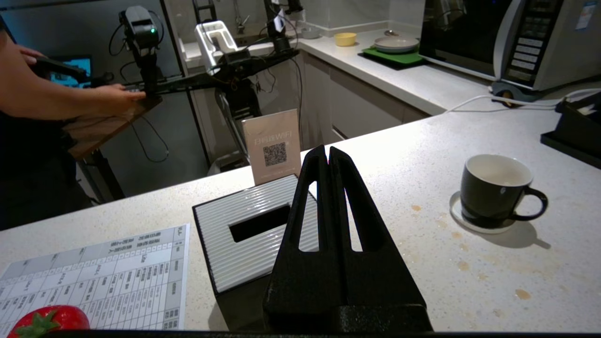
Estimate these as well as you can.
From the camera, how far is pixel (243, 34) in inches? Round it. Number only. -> 83
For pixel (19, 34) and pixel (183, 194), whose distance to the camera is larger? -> pixel (19, 34)
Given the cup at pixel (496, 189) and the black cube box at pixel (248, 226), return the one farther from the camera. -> cup
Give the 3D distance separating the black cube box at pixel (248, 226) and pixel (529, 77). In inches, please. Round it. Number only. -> 36
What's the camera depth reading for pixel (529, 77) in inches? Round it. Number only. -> 33
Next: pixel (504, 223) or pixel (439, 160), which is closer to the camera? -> pixel (504, 223)
